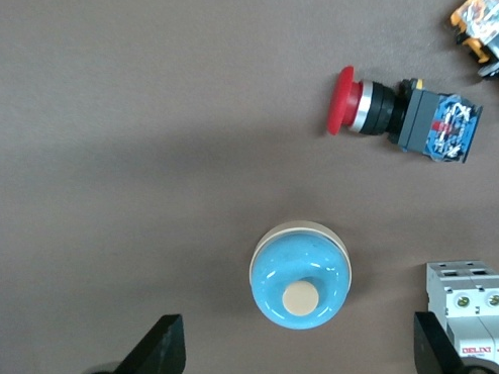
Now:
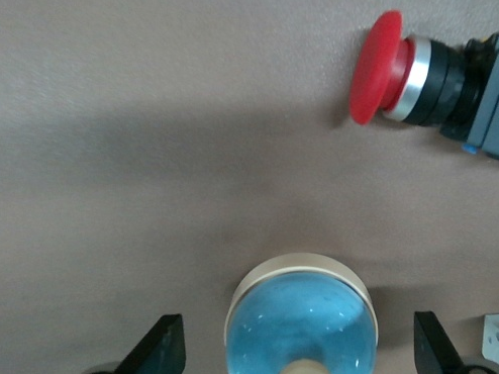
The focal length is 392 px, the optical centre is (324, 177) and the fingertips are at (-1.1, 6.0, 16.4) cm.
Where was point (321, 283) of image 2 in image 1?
[312, 237]
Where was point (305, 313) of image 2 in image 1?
[302, 255]
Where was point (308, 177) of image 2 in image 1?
[302, 170]
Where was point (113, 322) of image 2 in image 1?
[175, 271]
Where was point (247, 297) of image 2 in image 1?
[264, 248]
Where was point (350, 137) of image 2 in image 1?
[329, 143]
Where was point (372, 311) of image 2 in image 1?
[346, 255]
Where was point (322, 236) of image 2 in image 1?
[313, 208]
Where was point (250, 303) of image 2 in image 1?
[265, 252]
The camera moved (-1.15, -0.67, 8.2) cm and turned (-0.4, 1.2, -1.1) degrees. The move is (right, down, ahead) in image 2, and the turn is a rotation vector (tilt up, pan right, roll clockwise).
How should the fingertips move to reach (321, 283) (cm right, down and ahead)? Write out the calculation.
Same point in image 1: (312, 237)
Lens distortion: small
Without the rotation = (312, 237) rotated by (0.4, -1.2, 1.1) degrees = (303, 234)
Parallax in y = 234 − 283 = -49 px
Pixels from centre = 234 − 177 = 57 px
Depth = (focal length × move down − pixels from centre × move ahead) ÷ parallax = (392 × (-0.67) − 57 × 8.2) ÷ (-49) = (-262.64 − 467.4) ÷ (-49) = -730.04 ÷ (-49) = 14.9 cm
Right of the camera = (x − centre x) × depth ÷ focal length = (321 − 324) × 14.9 ÷ 392 = -0.1 cm
Down from the camera = (y − centre y) × depth ÷ focal length = (283 − 177) × 14.9 ÷ 392 = 4.0 cm
Offset = (right, down, depth) − fingertips = (-0.1, 4.0, 14.9) − (-1.1, 6.0, 16.4) = (1.0, -2.0, -1.5) cm
Would the fingertips close on that exact spot? no
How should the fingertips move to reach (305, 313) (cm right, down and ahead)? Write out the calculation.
Same point in image 1: (302, 255)
Lens distortion: small
Without the rotation = (302, 255) rotated by (0.4, -1.2, 1.1) degrees = (292, 252)
Parallax in y = 252 − 313 = -61 px
Pixels from centre = 252 − 177 = 75 px
Depth = (focal length × move down − pixels from centre × move ahead) ÷ parallax = (392 × (-0.67) − 75 × 8.2) ÷ (-61) = (-262.64 − 615) ÷ (-61) = -877.64 ÷ (-61) = 14.4 cm
Right of the camera = (x − centre x) × depth ÷ focal length = (305 − 324) × 14.4 ÷ 392 = -0.7 cm
Down from the camera = (y − centre y) × depth ÷ focal length = (313 − 177) × 14.4 ÷ 392 = 5.0 cm
Offset = (right, down, depth) − fingertips = (-0.7, 5.0, 14.4) − (-1.1, 6.0, 16.4) = (0.4, -1.0, -2.0) cm
Would the fingertips close on that exact spot? maybe
